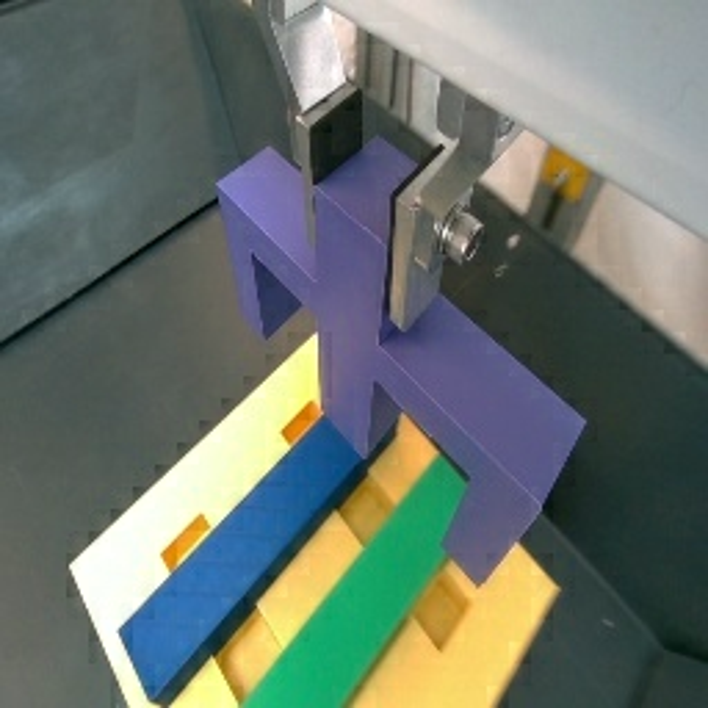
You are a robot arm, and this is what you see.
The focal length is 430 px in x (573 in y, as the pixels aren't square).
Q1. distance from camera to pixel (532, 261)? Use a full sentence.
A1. Along the camera's viewing axis, pixel (532, 261) is 30.6 cm out.

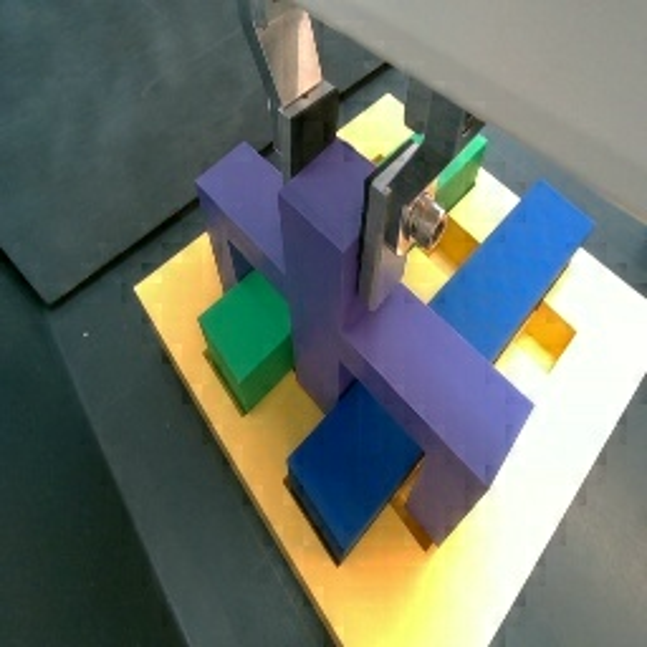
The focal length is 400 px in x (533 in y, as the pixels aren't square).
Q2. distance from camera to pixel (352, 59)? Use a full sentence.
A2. Along the camera's viewing axis, pixel (352, 59) is 40.4 cm out.

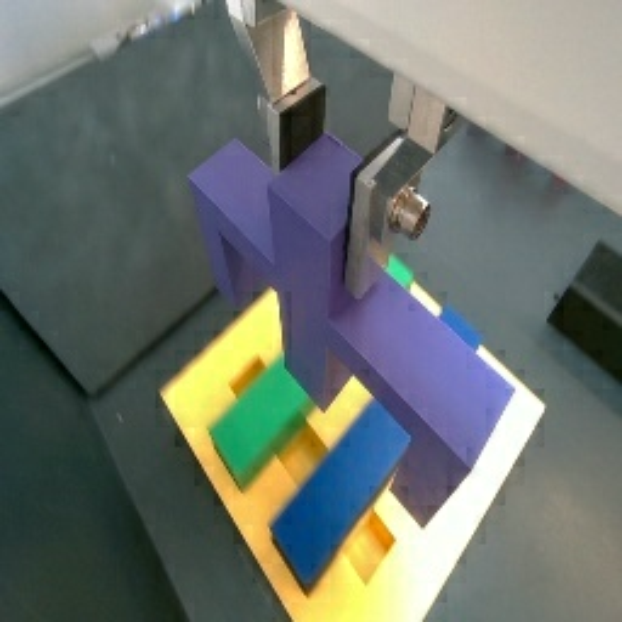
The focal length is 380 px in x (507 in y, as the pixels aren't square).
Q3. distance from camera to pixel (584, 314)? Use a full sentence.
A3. Along the camera's viewing axis, pixel (584, 314) is 37.8 cm out.

